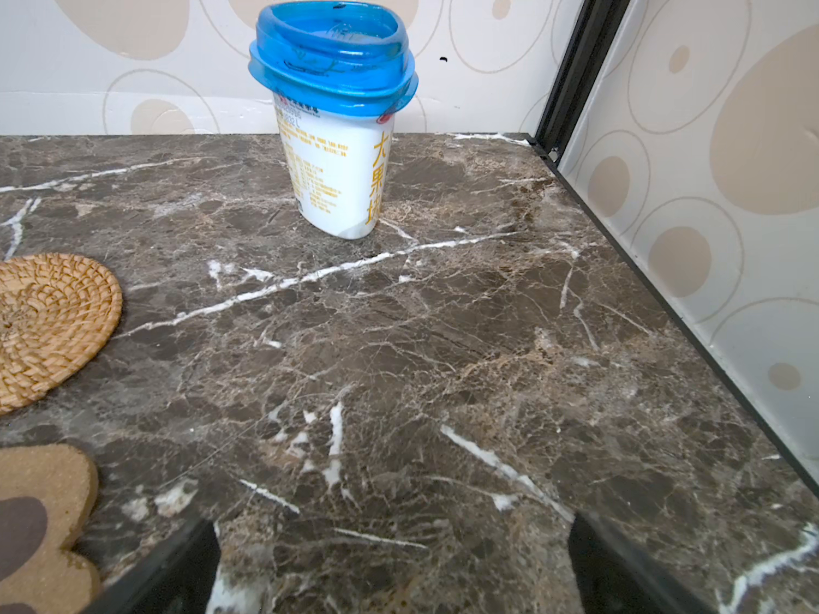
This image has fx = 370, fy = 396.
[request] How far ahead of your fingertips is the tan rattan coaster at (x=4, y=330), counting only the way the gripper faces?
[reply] approx. 10.9 cm
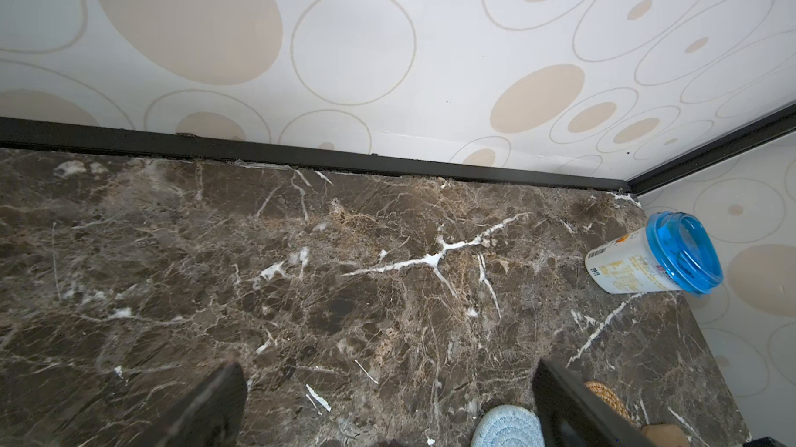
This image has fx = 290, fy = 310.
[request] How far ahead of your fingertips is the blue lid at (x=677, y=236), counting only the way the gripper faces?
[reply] approx. 22.0 cm
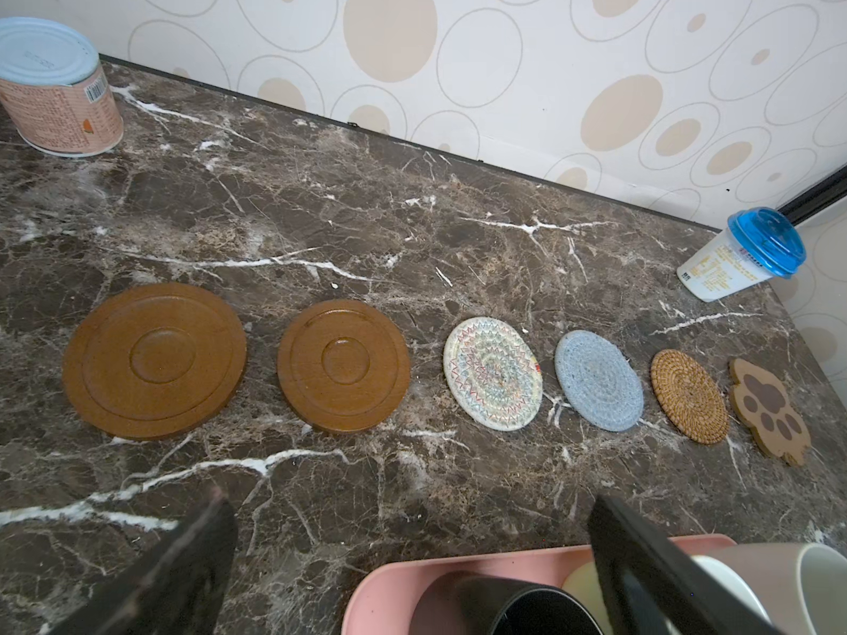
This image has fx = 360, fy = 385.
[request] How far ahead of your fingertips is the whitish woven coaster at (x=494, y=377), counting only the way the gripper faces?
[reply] approx. 21.8 cm
